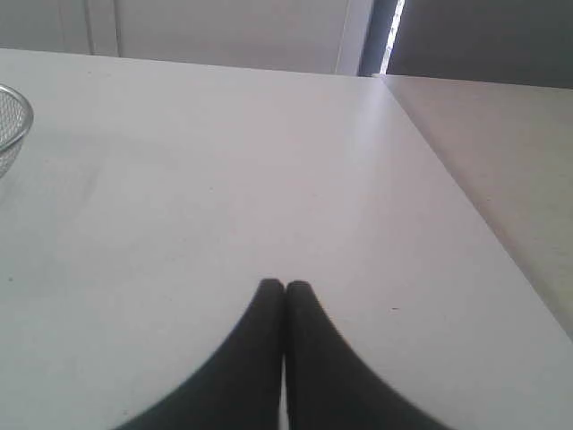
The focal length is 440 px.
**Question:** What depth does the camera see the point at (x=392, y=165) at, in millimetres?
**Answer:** Its depth is about 499 mm.

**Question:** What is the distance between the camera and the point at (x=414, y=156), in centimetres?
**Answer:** It's roughly 51.9 cm from the lens.

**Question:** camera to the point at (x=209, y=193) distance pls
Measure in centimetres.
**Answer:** Approximately 42.3 cm.

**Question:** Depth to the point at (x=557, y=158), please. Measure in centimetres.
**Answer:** It's roughly 57.4 cm from the lens.

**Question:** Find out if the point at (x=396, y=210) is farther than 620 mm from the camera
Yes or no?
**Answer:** no

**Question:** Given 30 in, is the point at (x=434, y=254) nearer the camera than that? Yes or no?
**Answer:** yes

